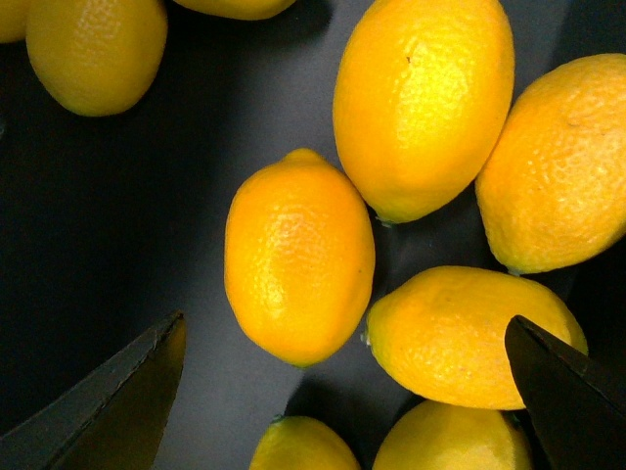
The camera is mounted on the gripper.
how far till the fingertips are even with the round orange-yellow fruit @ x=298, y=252 3.7cm
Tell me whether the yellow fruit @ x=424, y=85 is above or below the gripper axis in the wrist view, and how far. Up 5.1cm
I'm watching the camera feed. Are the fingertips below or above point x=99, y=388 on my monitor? Above
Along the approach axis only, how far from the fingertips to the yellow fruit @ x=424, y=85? 4.9cm
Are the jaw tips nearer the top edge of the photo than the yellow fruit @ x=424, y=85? No
